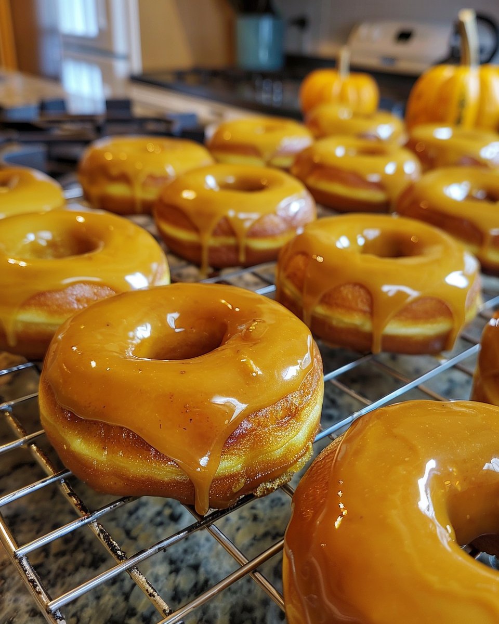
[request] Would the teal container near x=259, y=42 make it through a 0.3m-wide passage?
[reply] Yes.
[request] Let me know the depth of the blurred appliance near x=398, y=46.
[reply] Approx. 2.19m.
